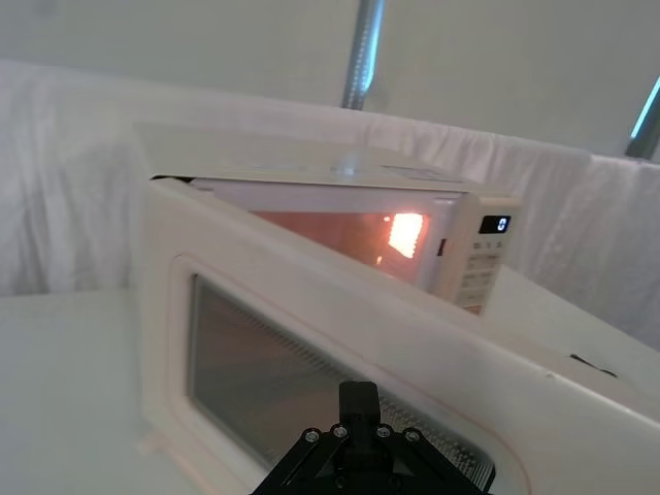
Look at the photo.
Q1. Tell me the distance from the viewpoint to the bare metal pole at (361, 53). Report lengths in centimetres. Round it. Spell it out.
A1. ninety-six centimetres

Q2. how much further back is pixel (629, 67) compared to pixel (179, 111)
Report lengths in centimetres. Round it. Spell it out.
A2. eighty centimetres

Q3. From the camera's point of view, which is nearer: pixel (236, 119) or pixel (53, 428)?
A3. pixel (53, 428)

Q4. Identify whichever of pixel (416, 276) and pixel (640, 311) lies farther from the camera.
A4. pixel (640, 311)

